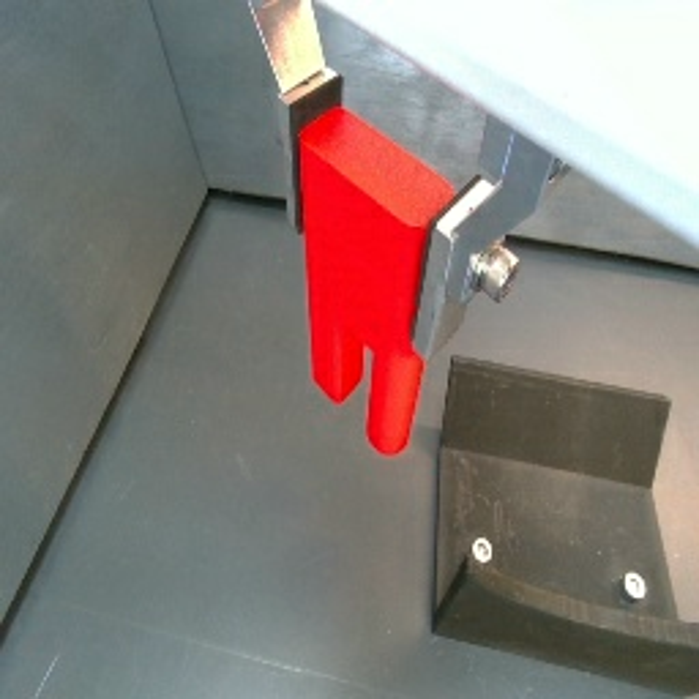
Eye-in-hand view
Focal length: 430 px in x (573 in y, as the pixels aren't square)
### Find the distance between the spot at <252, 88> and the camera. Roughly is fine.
349 millimeters.

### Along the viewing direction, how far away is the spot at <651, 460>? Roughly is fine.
237 millimeters.

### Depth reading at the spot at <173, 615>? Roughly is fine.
217 millimeters.

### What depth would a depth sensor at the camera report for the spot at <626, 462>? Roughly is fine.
239 millimeters.

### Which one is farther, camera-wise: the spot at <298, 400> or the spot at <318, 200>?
The spot at <298, 400>.

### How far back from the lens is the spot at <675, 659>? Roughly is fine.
169 millimeters.

